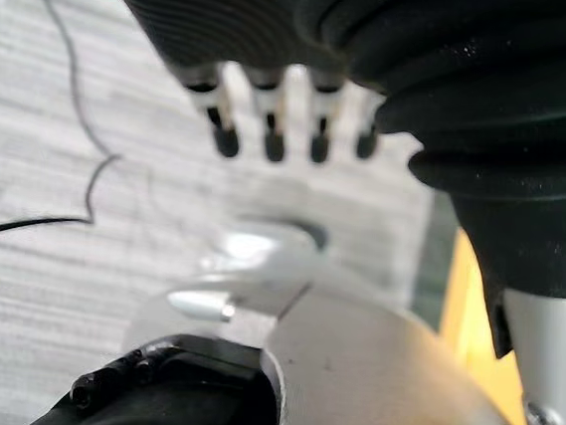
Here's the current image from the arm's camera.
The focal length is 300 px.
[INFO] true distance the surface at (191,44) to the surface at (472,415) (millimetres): 123
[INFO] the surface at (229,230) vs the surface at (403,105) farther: surface at (229,230)
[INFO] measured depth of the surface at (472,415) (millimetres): 74
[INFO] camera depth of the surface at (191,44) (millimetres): 86
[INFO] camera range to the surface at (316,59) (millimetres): 95
